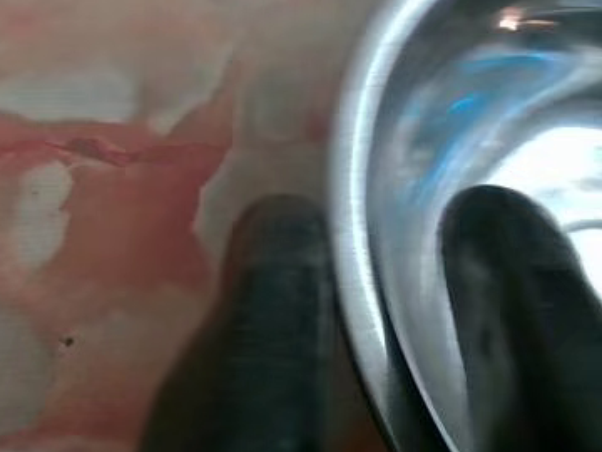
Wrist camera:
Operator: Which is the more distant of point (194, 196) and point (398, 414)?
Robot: point (194, 196)
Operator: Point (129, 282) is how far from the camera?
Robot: about 0.141 meters
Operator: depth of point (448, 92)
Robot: about 0.142 meters
